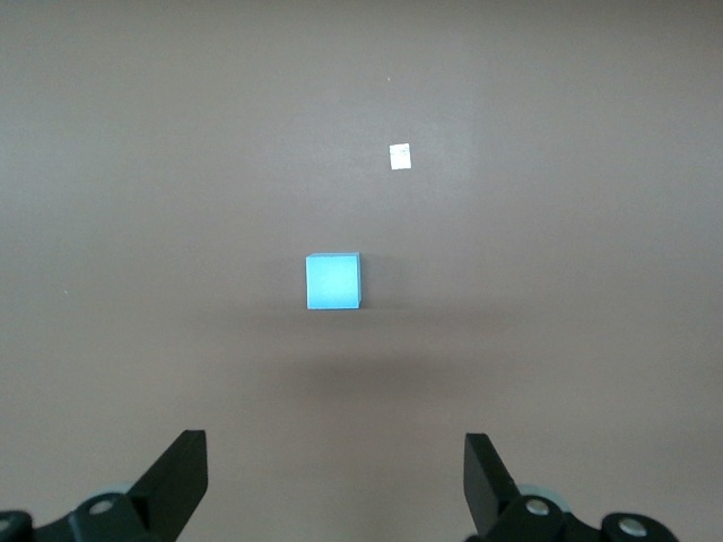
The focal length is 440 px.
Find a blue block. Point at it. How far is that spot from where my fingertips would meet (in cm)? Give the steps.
Where the fingertips would meet: pixel (337, 441), depth ≈ 16.4 cm
Blue block: pixel (332, 273), depth ≈ 49.7 cm
Ahead = object depth − fingertip depth = 49.7 − 16.4 = 33.3 cm
Right of the fingertips ≈ -2.6 cm
Down from the fingertips ≈ -6.5 cm
Straight-line distance = √(ahead² + right² + down²) = √(33.3² + (-2.6)² + (-6.5)²) = 34.0 cm
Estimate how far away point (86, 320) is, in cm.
57.6
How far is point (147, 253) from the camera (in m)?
0.562
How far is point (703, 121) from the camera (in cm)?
51.4
